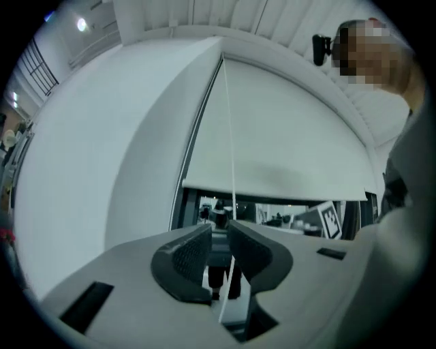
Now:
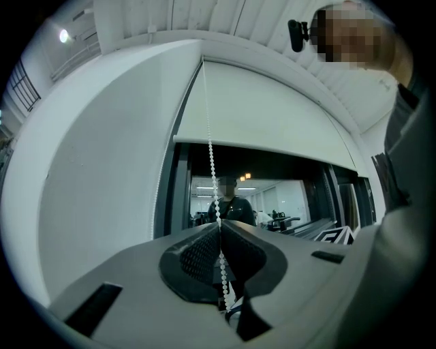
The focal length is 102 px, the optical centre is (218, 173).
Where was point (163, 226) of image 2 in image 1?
[179, 210]
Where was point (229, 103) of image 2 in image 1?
[244, 108]
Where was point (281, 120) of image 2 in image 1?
[292, 127]
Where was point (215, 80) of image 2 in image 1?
[233, 83]
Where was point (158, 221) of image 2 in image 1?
[175, 206]
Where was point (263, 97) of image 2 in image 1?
[278, 102]
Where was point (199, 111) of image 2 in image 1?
[217, 114]
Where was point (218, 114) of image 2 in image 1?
[233, 118]
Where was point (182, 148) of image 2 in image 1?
hidden
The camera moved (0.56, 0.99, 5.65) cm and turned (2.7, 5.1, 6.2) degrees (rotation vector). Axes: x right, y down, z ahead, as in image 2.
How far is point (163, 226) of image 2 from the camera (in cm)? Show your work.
Match in image 1: (179, 210)
Lens distortion: too large to triangulate
Depth ≈ 22.5 cm
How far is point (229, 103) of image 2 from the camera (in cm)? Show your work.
Match in image 1: (244, 108)
Lens distortion: too large to triangulate
Depth ≈ 39.7 cm
